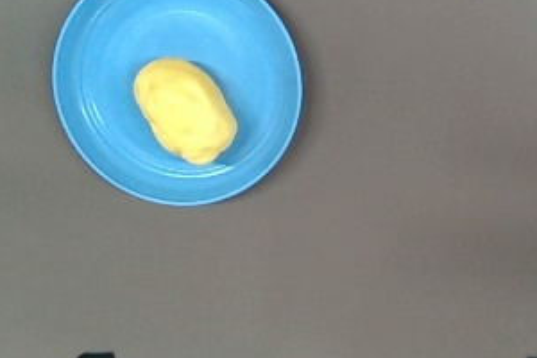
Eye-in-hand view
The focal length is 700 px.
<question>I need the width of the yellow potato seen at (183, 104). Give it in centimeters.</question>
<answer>5.9</answer>
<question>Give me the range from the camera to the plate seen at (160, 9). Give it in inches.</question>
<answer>21.8</answer>
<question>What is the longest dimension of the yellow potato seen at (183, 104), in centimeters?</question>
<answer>8.8</answer>
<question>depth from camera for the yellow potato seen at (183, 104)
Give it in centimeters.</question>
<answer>52.7</answer>
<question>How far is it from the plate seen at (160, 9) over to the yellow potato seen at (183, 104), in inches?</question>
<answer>3.3</answer>
